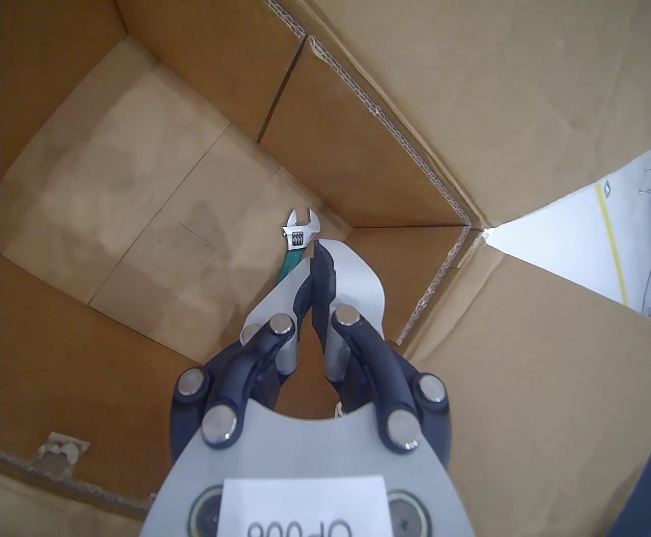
Q: Work out how far the box at (127, 151) is from the camera's viewpoint. I need it in centimeters.
A: The camera is 21.3 centimeters from the box at (127, 151).
Q: Distance from camera: which is greater, the adjustable wrench at (302, 232) or the surface at (511, 480)?
A: Probably the adjustable wrench at (302, 232).
Q: Is the surface at (503, 504) nearer to the point the photo was taken from than the surface at (410, 378)?
A: no
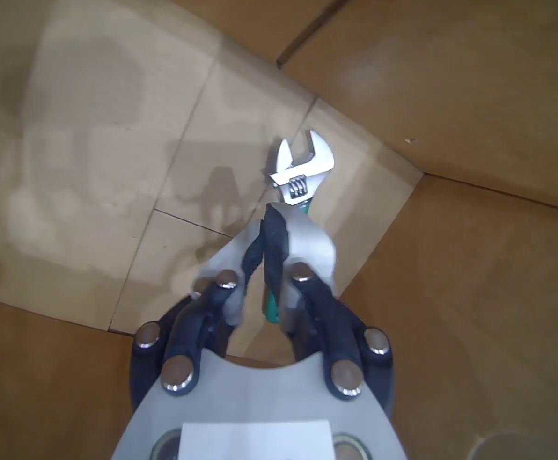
Q: Work out how far the surface at (102, 418) is from the camera's viewpoint. I need it in centimeters.
A: The camera is 12.0 centimeters from the surface at (102, 418).
Q: Distance from camera: which is greater, the surface at (351, 213) or the surface at (446, 400)?
A: Probably the surface at (351, 213).
Q: Is the surface at (205, 346) nearer to the point the photo was taken from than the surface at (93, 0)?
A: yes
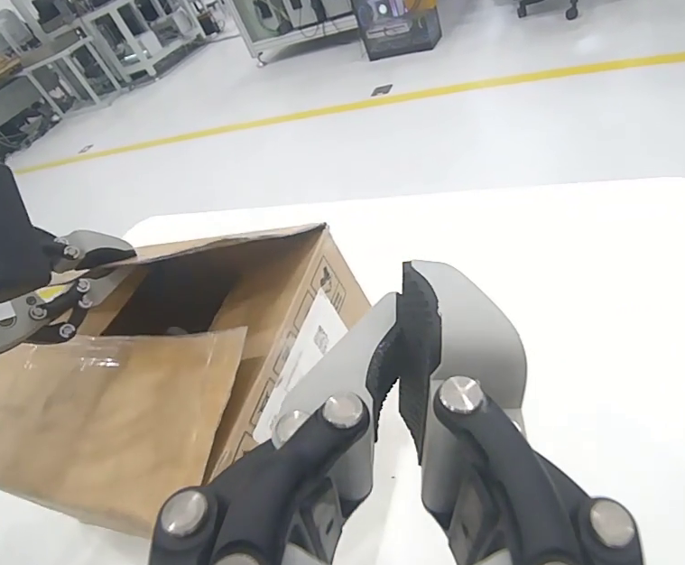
Q: Work out how far the surface at (189, 136) is from the camera's viewpoint. I need it in centimeters.
A: The camera is 305.7 centimeters from the surface at (189, 136).
Q: Distance from camera: which is greater, the brown cardboard box at (297, 341) or the white tabletop at (612, 269)?
A: Probably the white tabletop.
Q: Is the surface at (551, 180) nearer to the point the photo was taken from than the surface at (500, 13)?
A: yes
